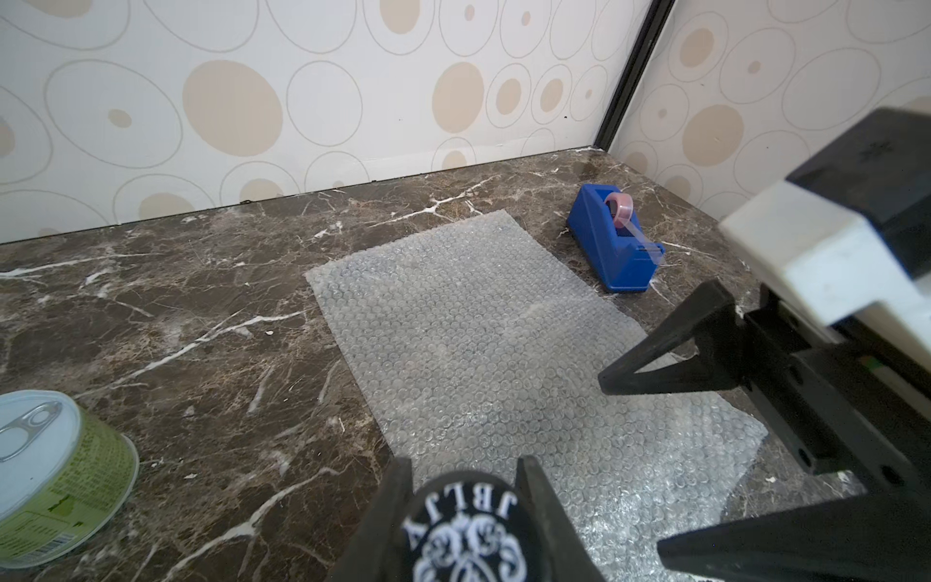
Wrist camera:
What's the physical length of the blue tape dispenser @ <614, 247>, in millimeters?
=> It's 162 millimeters long.
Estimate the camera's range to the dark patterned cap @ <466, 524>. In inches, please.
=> Somewhere near 2.5 inches.
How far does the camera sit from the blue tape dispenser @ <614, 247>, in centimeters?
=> Roughly 41.8 centimeters.
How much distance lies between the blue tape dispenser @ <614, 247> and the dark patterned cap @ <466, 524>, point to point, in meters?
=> My estimate is 0.415 meters.
